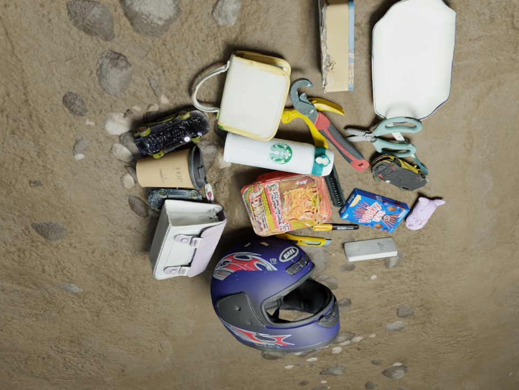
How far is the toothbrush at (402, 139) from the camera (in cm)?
112.9
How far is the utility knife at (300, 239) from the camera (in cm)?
128.0
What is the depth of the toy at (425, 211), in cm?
125.4
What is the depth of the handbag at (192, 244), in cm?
115.9
